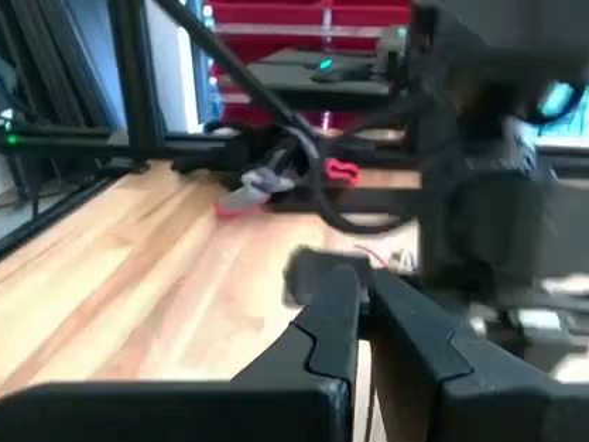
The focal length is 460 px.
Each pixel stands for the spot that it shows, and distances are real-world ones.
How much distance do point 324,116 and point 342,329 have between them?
0.891 m

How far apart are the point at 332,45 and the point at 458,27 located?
6.671ft

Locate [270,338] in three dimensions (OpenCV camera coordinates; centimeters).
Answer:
(-1.4, 7.2, 28.7)

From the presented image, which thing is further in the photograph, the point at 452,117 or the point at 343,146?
the point at 343,146

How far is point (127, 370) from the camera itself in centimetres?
26.6

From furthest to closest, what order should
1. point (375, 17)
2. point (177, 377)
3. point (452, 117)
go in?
1. point (375, 17)
2. point (177, 377)
3. point (452, 117)

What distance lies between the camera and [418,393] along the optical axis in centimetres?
6.6

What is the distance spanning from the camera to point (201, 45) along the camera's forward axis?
52.5cm

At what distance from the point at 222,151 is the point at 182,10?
166 millimetres

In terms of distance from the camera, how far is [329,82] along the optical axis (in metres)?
0.894

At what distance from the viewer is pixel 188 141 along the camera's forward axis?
0.619 meters

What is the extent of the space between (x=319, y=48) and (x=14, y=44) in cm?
143.8

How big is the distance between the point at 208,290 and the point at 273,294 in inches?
1.88

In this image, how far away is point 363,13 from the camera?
1965mm

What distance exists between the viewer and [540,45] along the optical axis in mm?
146

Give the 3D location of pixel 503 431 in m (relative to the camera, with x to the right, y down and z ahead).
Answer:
(0.020, 0.020, 0.043)

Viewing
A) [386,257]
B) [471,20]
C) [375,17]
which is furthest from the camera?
[375,17]

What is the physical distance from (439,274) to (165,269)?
0.235 metres

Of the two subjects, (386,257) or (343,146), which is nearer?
(386,257)

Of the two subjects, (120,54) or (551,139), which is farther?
(551,139)

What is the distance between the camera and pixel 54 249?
0.392 metres

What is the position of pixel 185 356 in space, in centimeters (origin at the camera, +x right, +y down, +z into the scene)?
(-6.3, 8.0, 27.5)

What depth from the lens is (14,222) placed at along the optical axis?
7.193ft
